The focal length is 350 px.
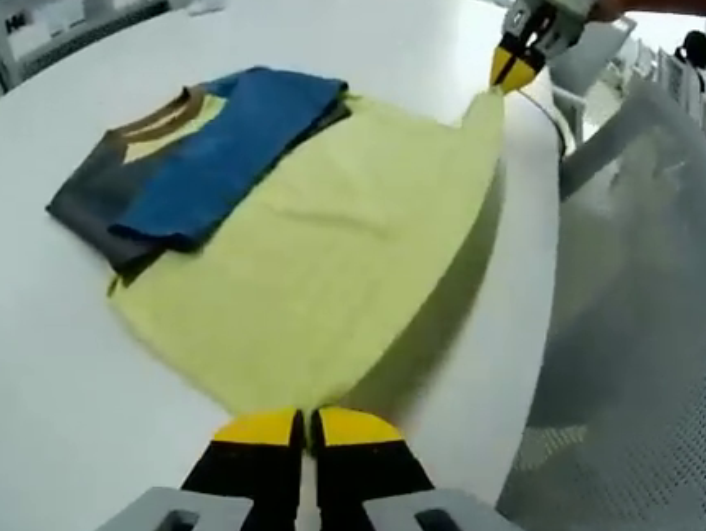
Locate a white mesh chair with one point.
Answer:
(667,399)

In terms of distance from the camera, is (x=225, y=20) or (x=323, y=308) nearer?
(x=323, y=308)

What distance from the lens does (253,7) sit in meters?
0.801

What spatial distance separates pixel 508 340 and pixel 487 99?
9.54 inches

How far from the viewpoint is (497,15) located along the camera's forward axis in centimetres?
111.3

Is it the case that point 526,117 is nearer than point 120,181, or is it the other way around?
point 120,181

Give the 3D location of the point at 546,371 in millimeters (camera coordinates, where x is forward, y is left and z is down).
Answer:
(210, -137, 74)

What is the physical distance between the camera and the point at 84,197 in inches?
9.86

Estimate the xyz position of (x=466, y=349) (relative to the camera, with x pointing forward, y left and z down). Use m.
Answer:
(0.211, -0.073, 0.054)

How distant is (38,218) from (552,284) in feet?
1.578

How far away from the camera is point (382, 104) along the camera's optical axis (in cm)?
39.9

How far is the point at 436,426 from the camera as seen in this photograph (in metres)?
0.180

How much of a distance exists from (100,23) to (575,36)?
238.2 centimetres

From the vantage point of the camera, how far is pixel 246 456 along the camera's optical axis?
0.251 feet

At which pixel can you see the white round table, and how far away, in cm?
(28, 349), 16.6 cm

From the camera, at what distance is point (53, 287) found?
0.657 feet

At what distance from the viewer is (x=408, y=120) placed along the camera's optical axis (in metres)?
0.378

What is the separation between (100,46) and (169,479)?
41.06 inches

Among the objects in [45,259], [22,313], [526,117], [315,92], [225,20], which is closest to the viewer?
[22,313]
